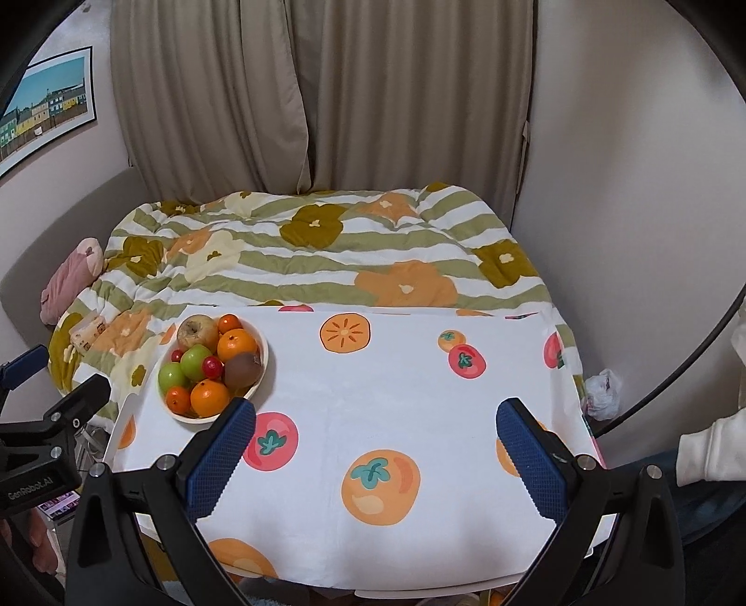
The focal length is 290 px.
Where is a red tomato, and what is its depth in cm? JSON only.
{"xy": [467, 362], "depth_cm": 41.6}
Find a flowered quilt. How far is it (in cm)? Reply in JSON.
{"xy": [431, 247], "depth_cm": 88.7}
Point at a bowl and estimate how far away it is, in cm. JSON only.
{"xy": [250, 327], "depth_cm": 42.8}
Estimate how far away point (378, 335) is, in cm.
45.5
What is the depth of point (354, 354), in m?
0.430
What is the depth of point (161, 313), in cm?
77.1
